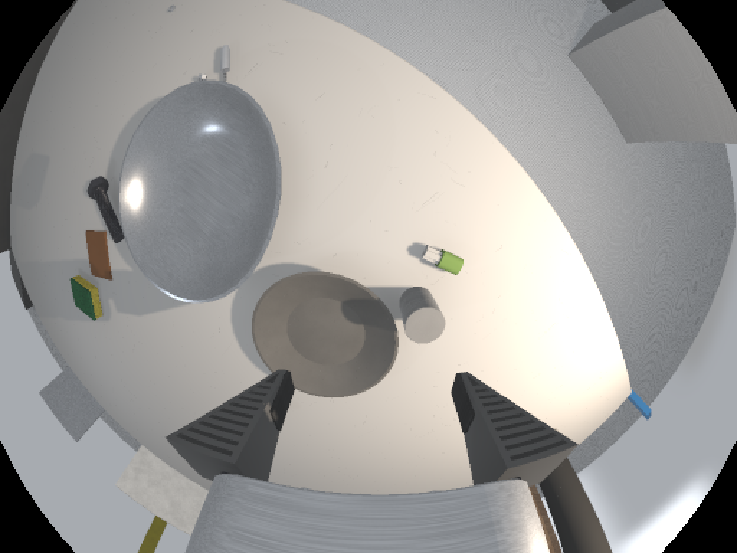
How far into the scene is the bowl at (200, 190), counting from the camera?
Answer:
Approximately 0.203 m.
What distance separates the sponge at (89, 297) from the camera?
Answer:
Roughly 0.228 m.
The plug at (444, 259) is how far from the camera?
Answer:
I'd estimate 0.212 m.
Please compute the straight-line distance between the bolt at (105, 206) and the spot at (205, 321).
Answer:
~0.217 m
